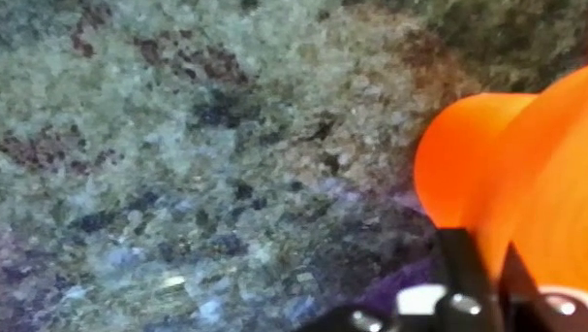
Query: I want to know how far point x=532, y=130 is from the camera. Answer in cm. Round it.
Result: 16 centimeters
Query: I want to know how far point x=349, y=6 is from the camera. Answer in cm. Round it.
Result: 27 centimeters
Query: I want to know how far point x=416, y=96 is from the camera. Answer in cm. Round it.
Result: 28 centimeters
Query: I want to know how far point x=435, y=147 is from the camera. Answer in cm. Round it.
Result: 27 centimeters
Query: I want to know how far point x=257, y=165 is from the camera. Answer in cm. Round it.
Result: 27 centimeters
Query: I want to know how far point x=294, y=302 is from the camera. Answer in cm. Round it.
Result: 29 centimeters
